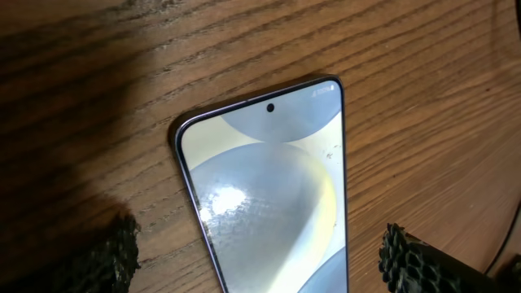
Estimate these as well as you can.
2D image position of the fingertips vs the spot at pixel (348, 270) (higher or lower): higher
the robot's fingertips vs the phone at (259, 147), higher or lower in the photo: lower
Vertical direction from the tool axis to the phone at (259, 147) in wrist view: up
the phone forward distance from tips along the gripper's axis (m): 0.02
